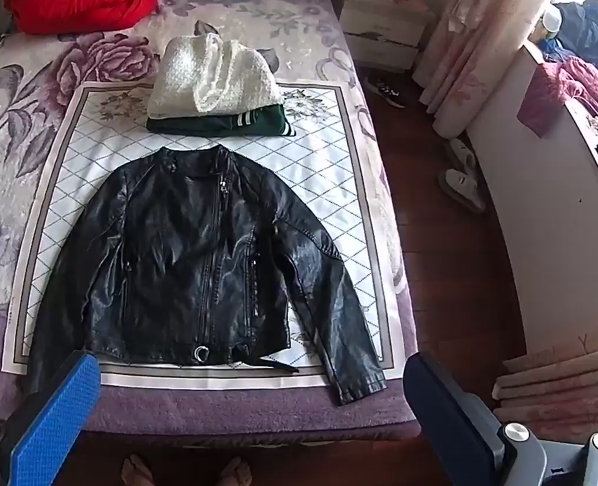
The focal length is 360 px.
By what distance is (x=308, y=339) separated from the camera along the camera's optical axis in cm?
67.1

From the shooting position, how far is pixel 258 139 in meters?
0.865

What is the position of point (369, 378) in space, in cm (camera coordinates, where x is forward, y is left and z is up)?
(64.5, -13.7, -25.2)

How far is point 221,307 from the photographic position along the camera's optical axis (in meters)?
0.661

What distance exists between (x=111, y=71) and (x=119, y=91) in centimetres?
11.3

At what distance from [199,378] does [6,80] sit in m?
1.188

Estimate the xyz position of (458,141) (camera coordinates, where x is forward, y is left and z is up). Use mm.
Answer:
(1568, -768, 477)

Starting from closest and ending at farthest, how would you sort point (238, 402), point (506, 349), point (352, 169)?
point (238, 402) < point (352, 169) < point (506, 349)

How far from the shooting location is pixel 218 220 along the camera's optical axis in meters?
0.736

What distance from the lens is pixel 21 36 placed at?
97.7 centimetres

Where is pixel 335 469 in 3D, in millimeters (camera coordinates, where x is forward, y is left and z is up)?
(950, -131, -678)

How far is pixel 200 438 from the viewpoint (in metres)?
0.570

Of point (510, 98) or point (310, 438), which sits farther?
point (510, 98)

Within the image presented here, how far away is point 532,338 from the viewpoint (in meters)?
1.155

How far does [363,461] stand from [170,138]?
1.084m

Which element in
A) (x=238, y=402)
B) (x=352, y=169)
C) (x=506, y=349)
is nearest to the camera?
(x=238, y=402)

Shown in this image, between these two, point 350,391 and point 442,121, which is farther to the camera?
point 442,121

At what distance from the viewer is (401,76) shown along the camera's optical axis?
5.810 feet

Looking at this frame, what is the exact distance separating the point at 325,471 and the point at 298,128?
97.6 centimetres

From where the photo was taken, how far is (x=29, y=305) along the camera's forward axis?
60.4cm

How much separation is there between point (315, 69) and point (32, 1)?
3.331 ft

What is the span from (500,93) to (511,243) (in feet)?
2.062
